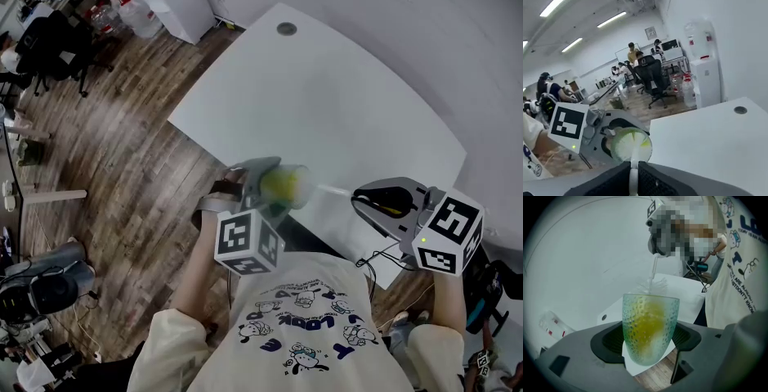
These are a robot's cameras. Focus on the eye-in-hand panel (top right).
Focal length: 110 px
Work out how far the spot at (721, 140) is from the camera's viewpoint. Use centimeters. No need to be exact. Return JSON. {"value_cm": 38}
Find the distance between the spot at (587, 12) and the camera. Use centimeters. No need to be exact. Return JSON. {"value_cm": 327}
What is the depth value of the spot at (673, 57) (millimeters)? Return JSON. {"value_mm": 2787}
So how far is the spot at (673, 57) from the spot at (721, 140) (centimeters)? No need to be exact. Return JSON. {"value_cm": 272}
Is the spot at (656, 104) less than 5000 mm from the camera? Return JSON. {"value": true}
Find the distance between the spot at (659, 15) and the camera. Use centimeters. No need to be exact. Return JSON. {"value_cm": 447}
